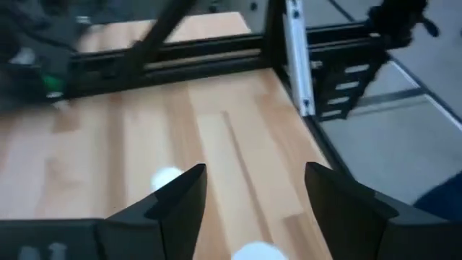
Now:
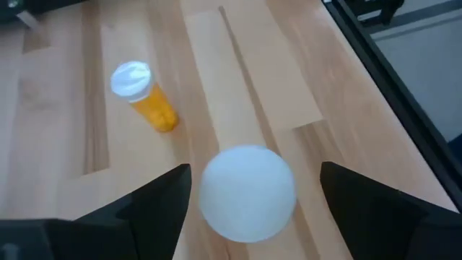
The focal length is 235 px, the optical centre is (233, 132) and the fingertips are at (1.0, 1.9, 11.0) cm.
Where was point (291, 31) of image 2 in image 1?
[277, 137]
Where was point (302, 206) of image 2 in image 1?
out of view
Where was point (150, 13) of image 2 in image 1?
[167, 110]
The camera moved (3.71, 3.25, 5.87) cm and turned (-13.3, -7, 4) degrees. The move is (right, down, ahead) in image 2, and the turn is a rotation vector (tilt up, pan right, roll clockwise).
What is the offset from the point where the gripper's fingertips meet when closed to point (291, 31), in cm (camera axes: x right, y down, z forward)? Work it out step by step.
In image 1: (277, 137)
Lens distortion: small
Without the rotation = (277, 137) rotated by (13.3, 7, -4) degrees = (307, 77)
Disparity in y = 77 - 31 = 46 px
Pixels from centre = 77 - 132 = -55 px
Depth = (focal length × move down - pixels from centre × move ahead) / disparity = (235 × 3.25 - (-55) × 5.87) / 46 = (763.75 - (-322.85)) / 46 = 1086.6 / 46 = 23.6 cm
Right of the camera = (x - centre x) × depth / focal length = (291 - 233) × 23.6 / 235 = 5.8 cm
Down from the camera = (y - centre y) × depth / focal length = (31 - 132) × 23.6 / 235 = -10.1 cm
From the fingertips = (right, down, depth) - fingertips = (5.8, -10.1, 23.6) - (1.0, 1.9, 11.0) = (4.8, -12.0, 12.6) cm
Would the fingertips close on that exact spot? no
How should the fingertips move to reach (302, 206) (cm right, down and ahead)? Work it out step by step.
In image 1: out of view, so can't triangulate
Depth ≈ 16.4 cm
Right of the camera = (x - centre x) × depth / focal length = (302 - 233) × 16.4 / 235 = 4.8 cm
Down from the camera = (y - centre y) × depth / focal length = (206 - 132) × 16.4 / 235 = 5.2 cm
From the fingertips = (right, down, depth) - fingertips = (4.8, 5.2, 16.4) - (1.0, 1.9, 11.0) = (3.8, 3.3, 5.4) cm
Would the fingertips close on that exact spot? no
